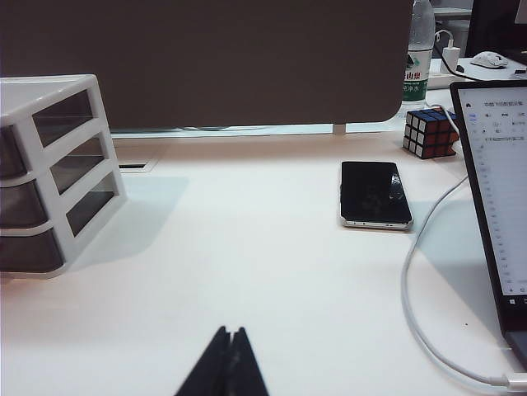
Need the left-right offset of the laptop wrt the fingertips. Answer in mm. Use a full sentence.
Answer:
The TCP must translate sideways to align with the laptop, by 175 millimeters right.
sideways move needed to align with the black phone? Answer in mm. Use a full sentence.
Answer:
The off-center distance of the black phone from the gripper centerline is 131 millimeters right.
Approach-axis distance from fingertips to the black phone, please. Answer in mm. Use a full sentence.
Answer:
The remaining forward travel before the fingers are even with the black phone is 329 millimeters.
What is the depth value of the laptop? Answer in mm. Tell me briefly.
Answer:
The camera is separated from the laptop by 281 millimeters.
